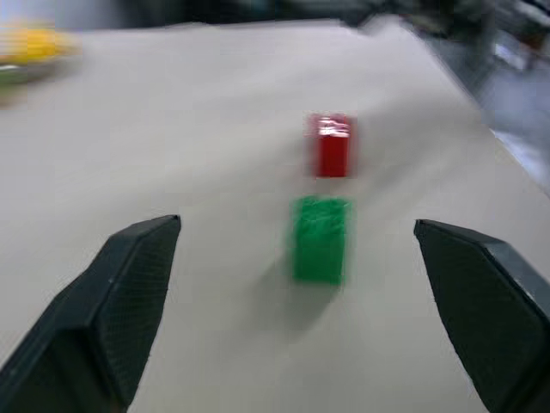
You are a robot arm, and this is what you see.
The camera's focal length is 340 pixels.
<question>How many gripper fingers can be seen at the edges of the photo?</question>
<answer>There are two gripper fingers in view.</answer>
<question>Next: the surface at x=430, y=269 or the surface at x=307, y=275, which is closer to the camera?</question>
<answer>The surface at x=430, y=269.</answer>
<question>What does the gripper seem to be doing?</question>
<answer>Possibly reaching to pick up a block</answer>
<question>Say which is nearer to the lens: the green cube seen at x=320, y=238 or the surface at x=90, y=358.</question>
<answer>The surface at x=90, y=358.</answer>
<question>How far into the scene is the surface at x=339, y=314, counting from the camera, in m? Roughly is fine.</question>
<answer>0.17 m.</answer>
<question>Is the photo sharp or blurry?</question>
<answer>Blurry overall</answer>
